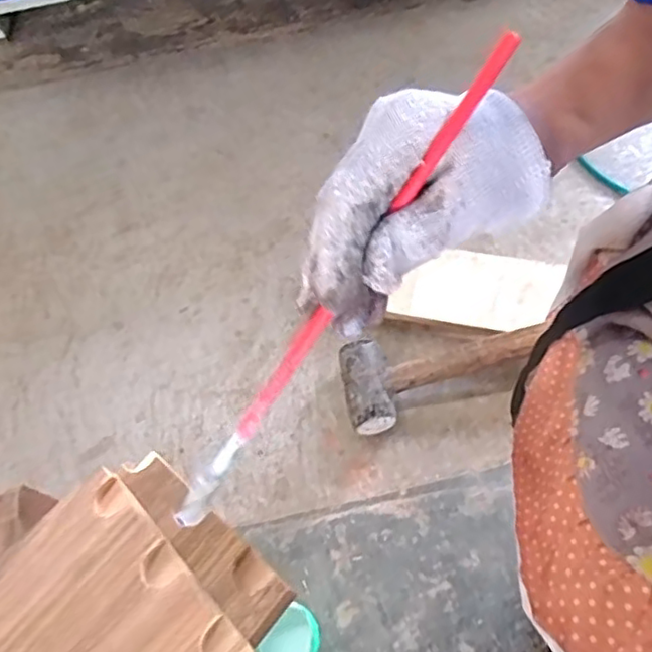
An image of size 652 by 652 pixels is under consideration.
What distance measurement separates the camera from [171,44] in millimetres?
1139

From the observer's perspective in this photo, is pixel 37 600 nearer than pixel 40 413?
Yes

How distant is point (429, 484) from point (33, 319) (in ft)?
1.894

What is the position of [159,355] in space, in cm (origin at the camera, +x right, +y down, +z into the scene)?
(-21.7, 3.6, 83.5)

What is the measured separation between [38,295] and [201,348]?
261 mm

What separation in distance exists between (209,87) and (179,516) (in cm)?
93.1

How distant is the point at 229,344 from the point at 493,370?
1.101ft

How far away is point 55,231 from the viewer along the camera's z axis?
0.947 m

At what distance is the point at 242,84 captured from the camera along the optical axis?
106.0cm

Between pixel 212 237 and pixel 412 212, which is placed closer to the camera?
pixel 412 212

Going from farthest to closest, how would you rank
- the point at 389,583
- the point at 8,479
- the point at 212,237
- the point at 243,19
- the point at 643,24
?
the point at 243,19
the point at 212,237
the point at 8,479
the point at 389,583
the point at 643,24

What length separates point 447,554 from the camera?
2.219ft

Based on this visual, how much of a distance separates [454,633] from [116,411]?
46.4 centimetres

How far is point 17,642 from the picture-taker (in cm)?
25.3

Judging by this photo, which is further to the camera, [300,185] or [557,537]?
[300,185]

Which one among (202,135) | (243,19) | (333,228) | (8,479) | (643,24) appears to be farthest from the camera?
(243,19)

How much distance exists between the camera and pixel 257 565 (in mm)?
264

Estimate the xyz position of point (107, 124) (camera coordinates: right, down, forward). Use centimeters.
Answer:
(-36.9, -34.5, 104.7)

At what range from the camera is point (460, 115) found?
241 mm

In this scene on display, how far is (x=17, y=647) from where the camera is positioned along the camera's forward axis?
252 millimetres

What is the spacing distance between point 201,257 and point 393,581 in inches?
19.44

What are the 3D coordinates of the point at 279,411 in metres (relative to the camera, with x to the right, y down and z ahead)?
(-0.055, 0.100, 0.768)

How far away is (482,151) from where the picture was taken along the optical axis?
247 millimetres
